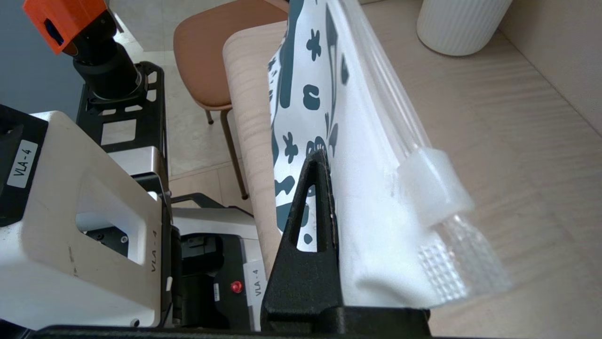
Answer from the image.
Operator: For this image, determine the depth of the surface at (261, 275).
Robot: I'd estimate 75.3 centimetres.
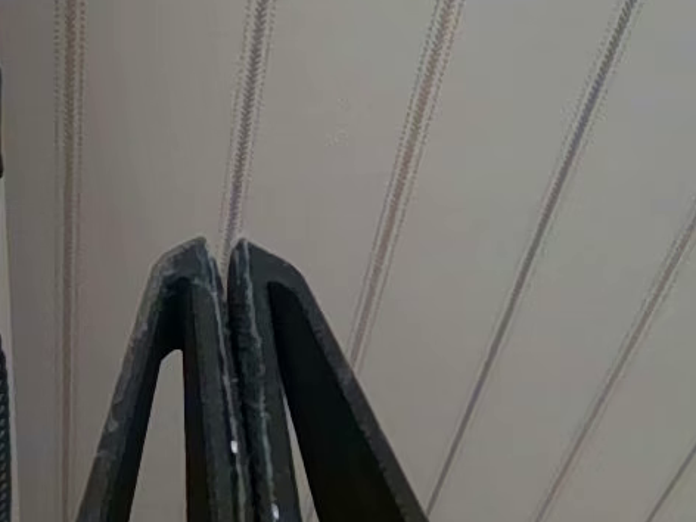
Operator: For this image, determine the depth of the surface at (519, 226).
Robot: I'd estimate 69.8 centimetres.
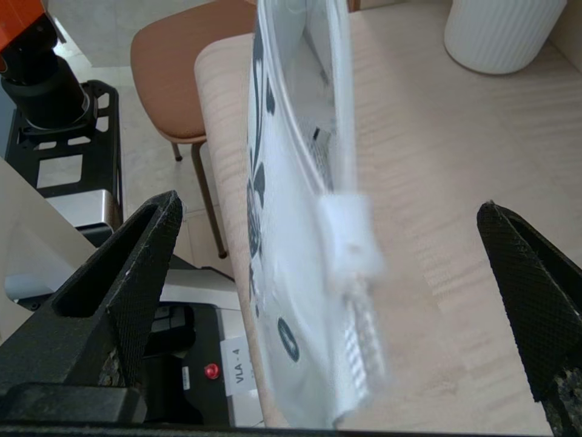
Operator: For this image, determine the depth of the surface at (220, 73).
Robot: I'd estimate 39.9 centimetres.
